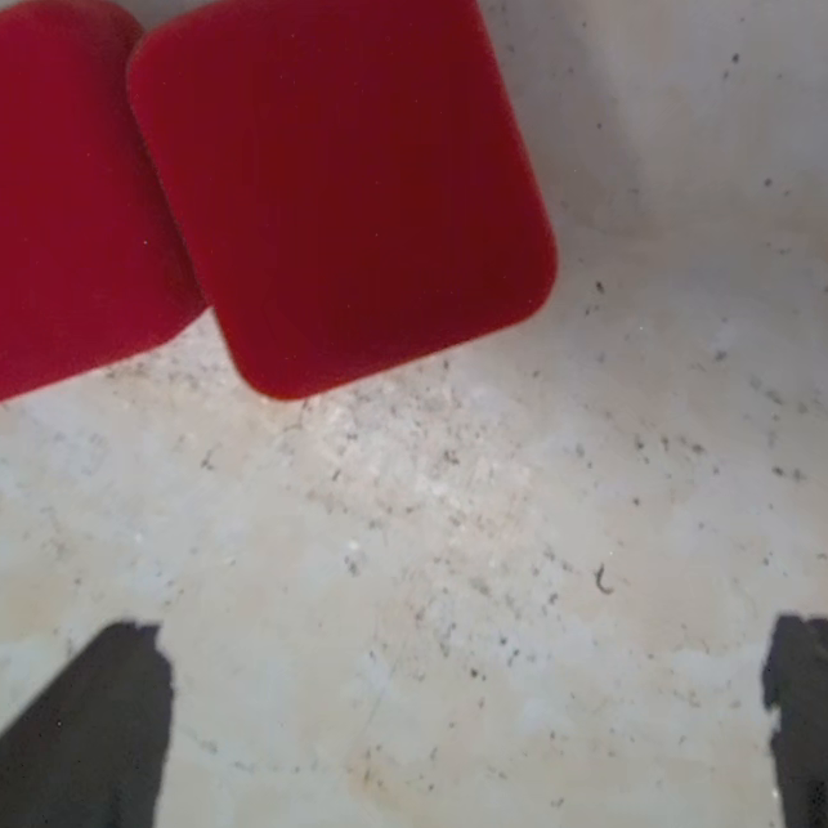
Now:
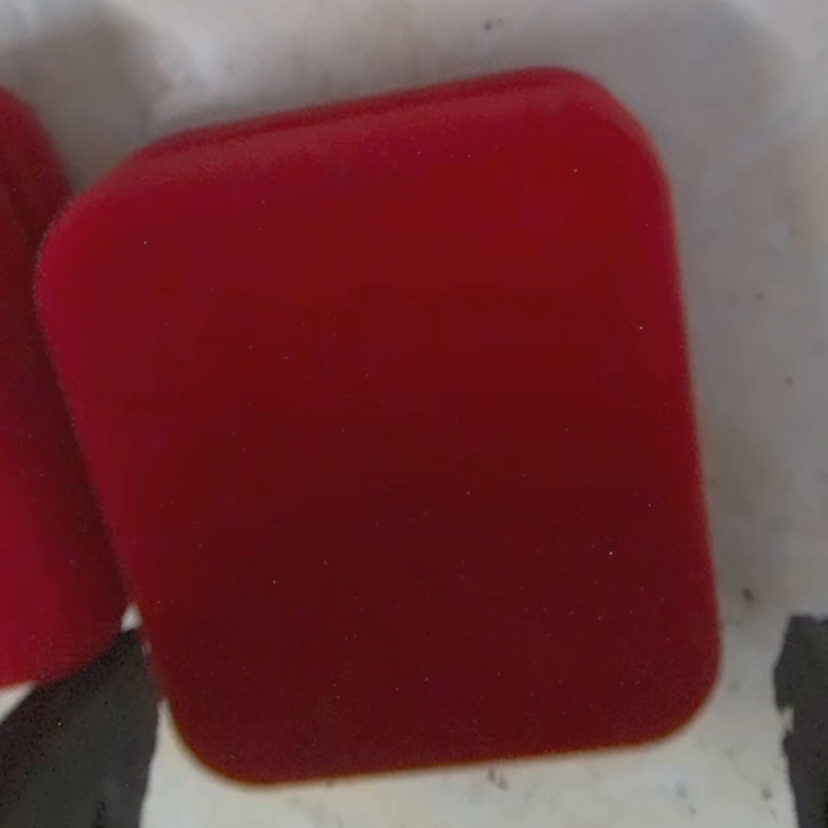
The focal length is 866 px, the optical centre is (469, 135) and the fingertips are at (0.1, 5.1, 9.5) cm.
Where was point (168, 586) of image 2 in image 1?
[220, 267]
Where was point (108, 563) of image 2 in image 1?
[182, 258]
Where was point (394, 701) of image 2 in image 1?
[358, 319]
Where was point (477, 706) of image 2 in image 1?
[410, 316]
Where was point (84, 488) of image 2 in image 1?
[161, 216]
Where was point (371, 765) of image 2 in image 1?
[355, 373]
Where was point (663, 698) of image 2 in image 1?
[523, 294]
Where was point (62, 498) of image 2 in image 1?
[149, 219]
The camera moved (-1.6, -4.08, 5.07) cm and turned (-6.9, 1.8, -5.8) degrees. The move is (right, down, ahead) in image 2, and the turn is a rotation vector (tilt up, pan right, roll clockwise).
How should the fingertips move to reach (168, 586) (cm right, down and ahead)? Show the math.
Same point in image 1: (220, 267)
Lens distortion: small
With the camera's turn undone = (220, 267) rotated by (6.9, -1.8, 5.8) degrees = (186, 136)
Parallax in y = 136 - 586 = -450 px
Pixels from centre = 136 - 135 = 1 px
Depth = (focal length * move down - pixels from centre * move ahead) / parallax = (866 * (-4.08) - 1 * 5.07) / (-450) = (-3533.28 - 5.07) / (-450) = -3538.35 / (-450) = 7.9 cm
Right of the camera ≈ -2.7 cm
Down from the camera ≈ 3.8 cm
Offset = (right, down, depth) - fingertips = (-2.7, 3.8, 7.9) - (0.1, 5.1, 9.5) = (-2.8, -1.3, -1.6) cm
Between the fingers? no
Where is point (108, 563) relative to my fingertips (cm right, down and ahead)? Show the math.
Same point in image 1: (182, 258)
Lens distortion: small
With the camera's turn undone = (182, 258) rotated by (6.9, -1.8, 5.8) degrees = (148, 123)
Parallax in y = 123 - 563 = -440 px
Pixels from centre = 123 - 135 = -12 px
Depth = (focal length * move down - pixels from centre * move ahead) / parallax = (866 * (-4.08) - (-12) * 5.07) / (-440) = (-3533.28 - (-60.84)) / (-440) = -3472.44 / (-440) = 7.9 cm
Right of the camera ≈ -3.3 cm
Down from the camera ≈ 3.6 cm
Offset = (right, down, depth) - fingertips = (-3.3, 3.6, 7.9) - (0.1, 5.1, 9.5) = (-3.4, -1.5, -1.6) cm
Between the fingers? no
